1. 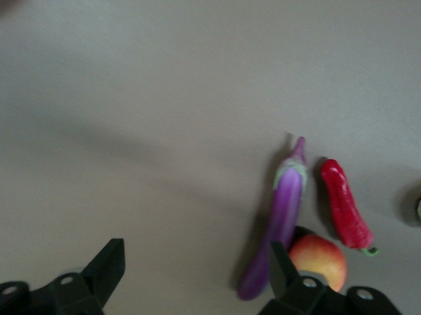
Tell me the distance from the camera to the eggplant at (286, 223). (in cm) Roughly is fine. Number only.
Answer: 32
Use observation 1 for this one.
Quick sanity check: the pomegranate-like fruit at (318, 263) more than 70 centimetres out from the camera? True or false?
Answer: false
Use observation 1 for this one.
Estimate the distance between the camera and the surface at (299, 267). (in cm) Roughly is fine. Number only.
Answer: 31
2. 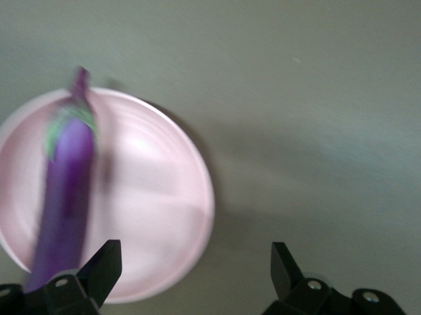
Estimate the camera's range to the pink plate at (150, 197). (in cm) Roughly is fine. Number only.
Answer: 24
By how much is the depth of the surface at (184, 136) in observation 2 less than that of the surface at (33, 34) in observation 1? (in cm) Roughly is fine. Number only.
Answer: 7
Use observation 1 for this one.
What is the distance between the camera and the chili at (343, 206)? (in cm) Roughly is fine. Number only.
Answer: 32
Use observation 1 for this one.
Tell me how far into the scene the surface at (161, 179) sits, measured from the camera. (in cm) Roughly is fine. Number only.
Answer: 34
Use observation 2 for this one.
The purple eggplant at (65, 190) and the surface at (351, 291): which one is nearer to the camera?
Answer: purple eggplant at (65, 190)
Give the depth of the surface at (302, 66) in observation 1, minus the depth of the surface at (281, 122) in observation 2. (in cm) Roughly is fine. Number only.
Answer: 7
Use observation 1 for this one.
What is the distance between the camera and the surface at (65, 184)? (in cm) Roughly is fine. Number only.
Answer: 33
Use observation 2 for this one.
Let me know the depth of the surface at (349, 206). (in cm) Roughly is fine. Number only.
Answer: 25
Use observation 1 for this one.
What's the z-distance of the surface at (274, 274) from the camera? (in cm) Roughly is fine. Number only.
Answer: 14
